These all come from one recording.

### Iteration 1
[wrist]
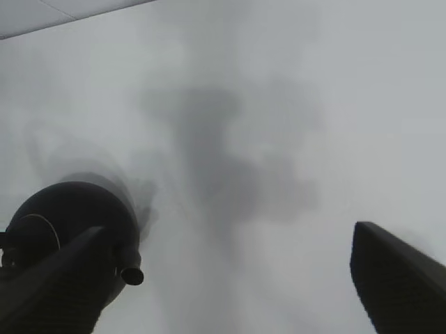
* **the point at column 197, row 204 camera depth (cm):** 34.6
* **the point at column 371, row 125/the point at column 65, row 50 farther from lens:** point at column 65, row 50
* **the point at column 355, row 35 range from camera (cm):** 30.6

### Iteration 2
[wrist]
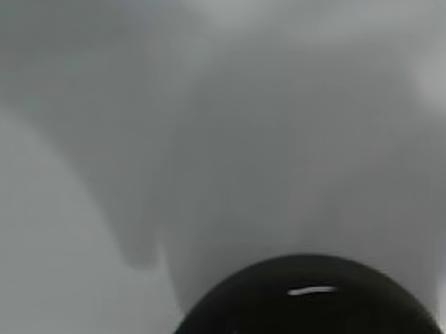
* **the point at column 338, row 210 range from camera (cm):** 15.4
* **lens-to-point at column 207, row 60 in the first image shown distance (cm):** 35.8
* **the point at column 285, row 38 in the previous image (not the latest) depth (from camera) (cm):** 32.9
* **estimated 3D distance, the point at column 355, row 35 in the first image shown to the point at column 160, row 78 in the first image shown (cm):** 19.7
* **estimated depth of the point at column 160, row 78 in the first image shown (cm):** 37.7
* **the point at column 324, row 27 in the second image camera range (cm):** 14.8
